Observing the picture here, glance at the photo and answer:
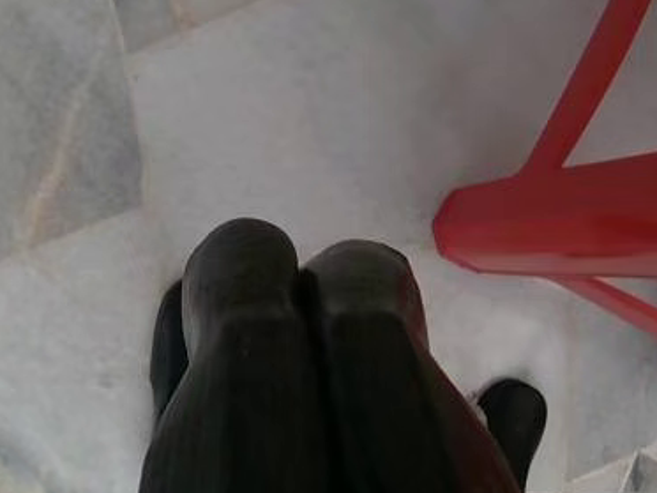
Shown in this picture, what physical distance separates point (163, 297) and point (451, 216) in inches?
10.20

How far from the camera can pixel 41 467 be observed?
0.59 m

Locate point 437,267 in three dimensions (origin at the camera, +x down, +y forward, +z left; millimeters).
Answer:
(19, 668, -95)

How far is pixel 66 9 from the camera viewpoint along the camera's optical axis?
0.59 metres

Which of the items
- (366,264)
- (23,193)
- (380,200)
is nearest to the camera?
(366,264)

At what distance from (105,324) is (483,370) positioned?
0.34m

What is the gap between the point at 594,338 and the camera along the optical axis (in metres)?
0.71

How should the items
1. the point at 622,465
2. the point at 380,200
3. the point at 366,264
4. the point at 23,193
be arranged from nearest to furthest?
1. the point at 366,264
2. the point at 23,193
3. the point at 380,200
4. the point at 622,465

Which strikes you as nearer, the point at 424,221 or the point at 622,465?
the point at 424,221

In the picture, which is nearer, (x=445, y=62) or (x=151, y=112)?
(x=151, y=112)

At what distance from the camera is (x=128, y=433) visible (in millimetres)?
606

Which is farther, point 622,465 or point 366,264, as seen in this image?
point 622,465

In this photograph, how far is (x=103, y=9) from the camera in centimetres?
59.7

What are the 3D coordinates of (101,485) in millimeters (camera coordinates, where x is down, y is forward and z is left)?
(206, 602, 196)

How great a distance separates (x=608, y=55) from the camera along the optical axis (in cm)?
56.9

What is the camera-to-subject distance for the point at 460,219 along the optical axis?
24.79 inches

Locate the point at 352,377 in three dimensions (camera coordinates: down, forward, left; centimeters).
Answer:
(1.2, 6.8, -0.2)

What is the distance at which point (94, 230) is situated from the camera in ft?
1.96

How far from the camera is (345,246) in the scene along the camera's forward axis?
9.6 centimetres

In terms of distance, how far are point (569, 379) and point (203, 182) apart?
15.14 inches

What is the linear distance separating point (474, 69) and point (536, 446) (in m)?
0.34

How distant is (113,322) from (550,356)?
0.40 m

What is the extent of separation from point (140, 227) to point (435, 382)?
564mm
